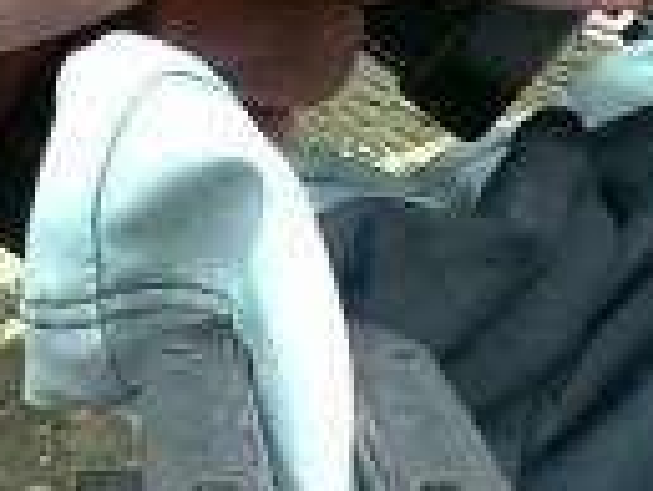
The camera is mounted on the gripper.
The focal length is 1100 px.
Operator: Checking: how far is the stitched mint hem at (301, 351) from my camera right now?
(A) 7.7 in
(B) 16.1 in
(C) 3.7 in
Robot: C
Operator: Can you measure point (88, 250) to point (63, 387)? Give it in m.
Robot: 0.019 m.
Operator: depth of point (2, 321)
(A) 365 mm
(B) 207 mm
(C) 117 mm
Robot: B
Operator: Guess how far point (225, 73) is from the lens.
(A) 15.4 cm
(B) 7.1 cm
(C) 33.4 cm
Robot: A
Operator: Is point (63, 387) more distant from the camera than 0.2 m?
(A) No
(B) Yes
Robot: A
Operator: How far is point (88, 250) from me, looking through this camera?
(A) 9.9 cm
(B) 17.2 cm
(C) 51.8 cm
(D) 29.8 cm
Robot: A
